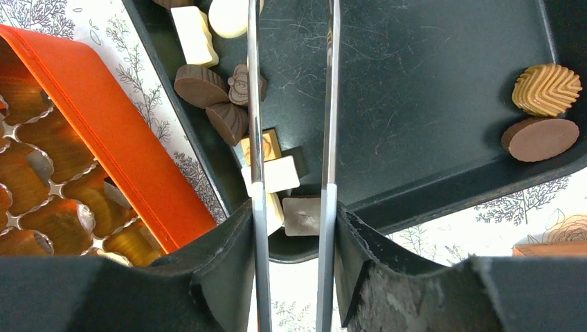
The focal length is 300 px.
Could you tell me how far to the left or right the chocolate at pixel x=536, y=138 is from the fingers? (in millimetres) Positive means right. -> 142
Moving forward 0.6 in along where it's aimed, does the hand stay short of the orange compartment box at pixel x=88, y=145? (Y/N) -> Y
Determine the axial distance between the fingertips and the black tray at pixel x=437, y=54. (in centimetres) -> 9.2
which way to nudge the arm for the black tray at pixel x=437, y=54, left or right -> right
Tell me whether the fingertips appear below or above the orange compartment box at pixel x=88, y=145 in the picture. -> below
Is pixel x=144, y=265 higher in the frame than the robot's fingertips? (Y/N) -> N
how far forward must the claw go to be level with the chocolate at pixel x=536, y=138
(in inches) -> 1.7
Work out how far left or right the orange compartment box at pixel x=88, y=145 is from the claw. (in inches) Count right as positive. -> -4.5
